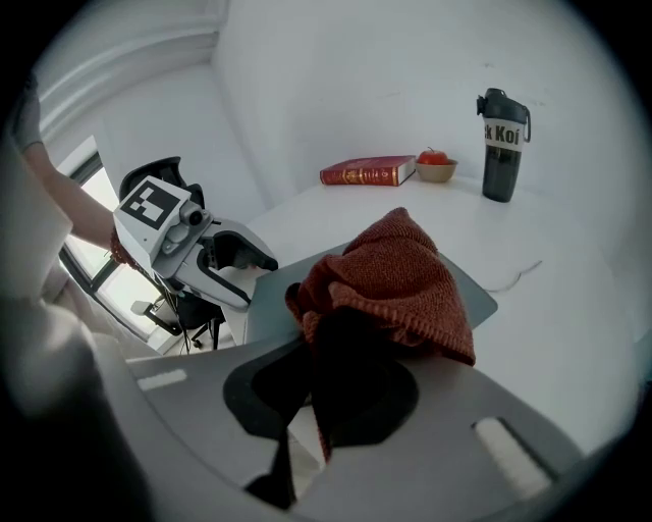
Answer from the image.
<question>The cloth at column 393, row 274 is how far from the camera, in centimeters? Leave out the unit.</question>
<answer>8.7</answer>
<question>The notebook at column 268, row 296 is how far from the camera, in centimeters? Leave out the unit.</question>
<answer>16.7</answer>
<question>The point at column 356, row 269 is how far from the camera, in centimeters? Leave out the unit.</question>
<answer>9.6</answer>
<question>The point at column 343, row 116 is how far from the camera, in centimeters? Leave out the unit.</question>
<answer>46.5</answer>
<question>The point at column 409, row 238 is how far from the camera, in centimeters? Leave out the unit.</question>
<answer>9.2</answer>
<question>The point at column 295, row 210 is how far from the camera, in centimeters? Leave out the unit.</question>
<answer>39.7</answer>
